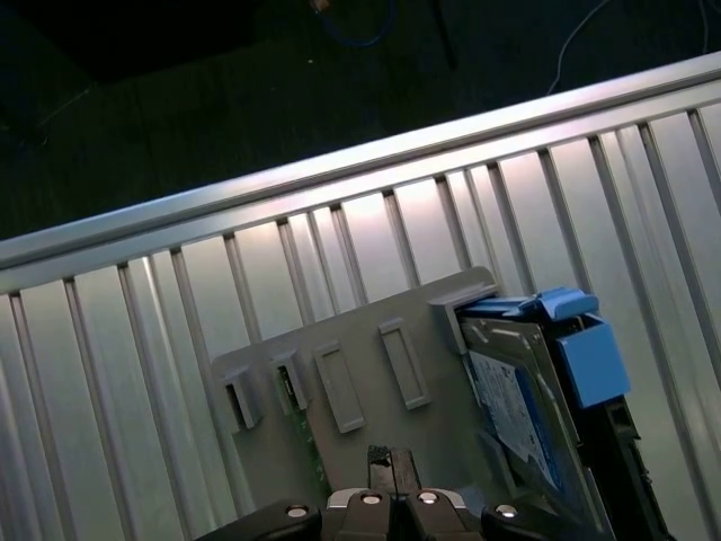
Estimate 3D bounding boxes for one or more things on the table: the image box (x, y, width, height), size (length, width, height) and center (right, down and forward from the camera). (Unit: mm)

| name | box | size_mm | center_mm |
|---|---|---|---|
| gray plastic holder | [225, 366, 39, 63] | [36, 14, 29] | [-77, 84, 297] |

